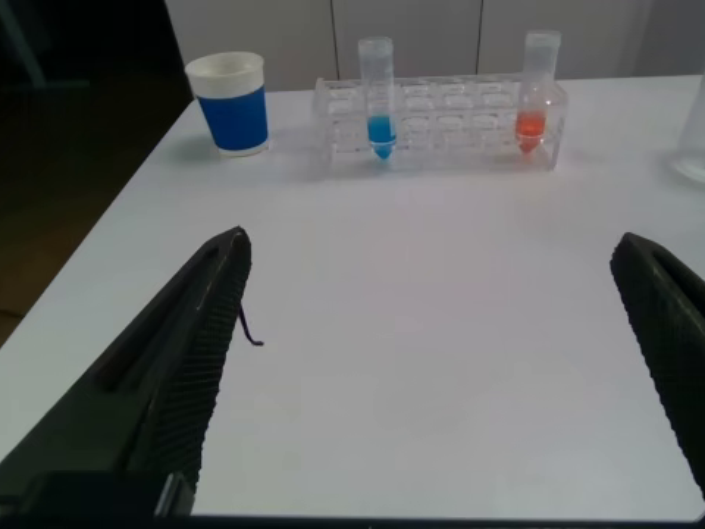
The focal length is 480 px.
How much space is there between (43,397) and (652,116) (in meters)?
0.65

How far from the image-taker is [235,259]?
4.33 inches

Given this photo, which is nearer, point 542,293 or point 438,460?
point 438,460

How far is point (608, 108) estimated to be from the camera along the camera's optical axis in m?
0.56

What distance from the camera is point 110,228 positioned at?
0.44 metres

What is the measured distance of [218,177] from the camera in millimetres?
495

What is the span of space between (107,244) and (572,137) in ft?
1.56

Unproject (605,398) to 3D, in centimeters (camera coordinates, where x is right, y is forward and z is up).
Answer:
(14.9, 26.8, -7.9)

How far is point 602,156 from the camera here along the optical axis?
47.1 cm

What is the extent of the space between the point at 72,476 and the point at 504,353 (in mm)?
273

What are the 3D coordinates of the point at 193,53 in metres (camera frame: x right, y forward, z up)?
(-0.404, 1.235, 0.539)

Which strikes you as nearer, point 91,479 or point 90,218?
point 91,479

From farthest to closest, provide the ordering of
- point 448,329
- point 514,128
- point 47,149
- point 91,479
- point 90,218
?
point 47,149 > point 90,218 > point 514,128 > point 448,329 > point 91,479

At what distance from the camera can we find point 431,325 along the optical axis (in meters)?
0.32

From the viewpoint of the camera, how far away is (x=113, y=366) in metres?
0.08

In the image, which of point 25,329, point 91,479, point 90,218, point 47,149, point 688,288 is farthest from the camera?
point 47,149

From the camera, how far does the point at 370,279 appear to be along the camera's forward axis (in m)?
0.36

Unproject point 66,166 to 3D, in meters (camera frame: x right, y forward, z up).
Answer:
(-1.262, 2.187, 0.435)

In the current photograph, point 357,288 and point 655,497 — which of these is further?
point 357,288

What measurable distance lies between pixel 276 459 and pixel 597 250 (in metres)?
0.28

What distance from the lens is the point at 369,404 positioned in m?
0.28

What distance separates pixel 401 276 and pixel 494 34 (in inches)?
45.10
